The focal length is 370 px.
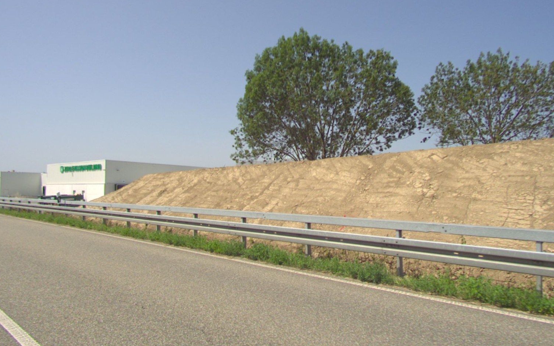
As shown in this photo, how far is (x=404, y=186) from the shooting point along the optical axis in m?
9.82

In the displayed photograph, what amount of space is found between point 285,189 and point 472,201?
20.1ft

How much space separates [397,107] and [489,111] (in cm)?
531

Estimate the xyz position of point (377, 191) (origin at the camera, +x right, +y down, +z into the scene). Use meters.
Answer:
(2.81, 0.51, 10.21)

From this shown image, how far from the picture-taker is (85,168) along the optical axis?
69.2 metres

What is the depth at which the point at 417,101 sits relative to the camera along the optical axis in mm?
23458

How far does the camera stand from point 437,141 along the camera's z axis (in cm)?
2254

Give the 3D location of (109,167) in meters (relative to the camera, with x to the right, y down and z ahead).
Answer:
(-29.73, -0.87, 65.44)

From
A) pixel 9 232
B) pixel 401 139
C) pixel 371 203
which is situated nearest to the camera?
pixel 371 203

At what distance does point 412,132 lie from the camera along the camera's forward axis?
2213 centimetres

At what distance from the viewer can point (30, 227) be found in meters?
14.4

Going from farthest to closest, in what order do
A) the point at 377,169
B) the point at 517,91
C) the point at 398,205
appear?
the point at 517,91
the point at 377,169
the point at 398,205

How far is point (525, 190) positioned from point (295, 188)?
6.55m

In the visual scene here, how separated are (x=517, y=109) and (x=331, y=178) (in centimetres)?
1299

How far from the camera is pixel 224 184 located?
15.4 metres

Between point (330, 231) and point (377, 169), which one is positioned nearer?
point (330, 231)

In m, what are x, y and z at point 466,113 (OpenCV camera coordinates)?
(11.08, -3.38, 21.28)

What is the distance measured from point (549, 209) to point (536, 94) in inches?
563

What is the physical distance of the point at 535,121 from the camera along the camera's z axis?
66.0ft

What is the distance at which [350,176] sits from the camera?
1159 centimetres

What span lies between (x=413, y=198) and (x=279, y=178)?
5563 mm

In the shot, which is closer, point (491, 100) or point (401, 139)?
point (491, 100)

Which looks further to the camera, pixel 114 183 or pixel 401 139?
pixel 114 183
